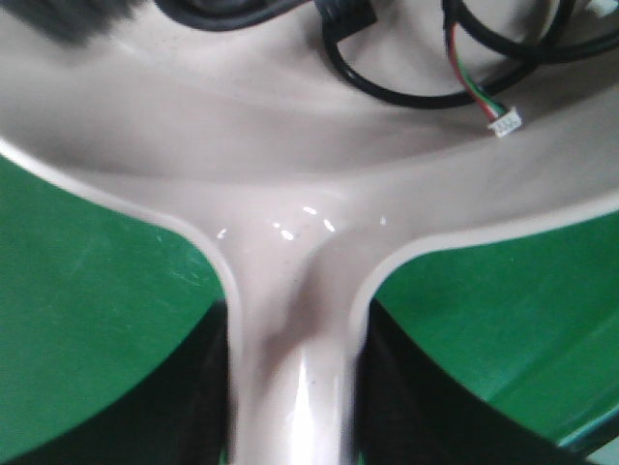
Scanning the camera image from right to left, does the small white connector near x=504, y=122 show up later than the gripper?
No
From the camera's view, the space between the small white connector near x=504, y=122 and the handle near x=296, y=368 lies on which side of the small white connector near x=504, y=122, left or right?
Left
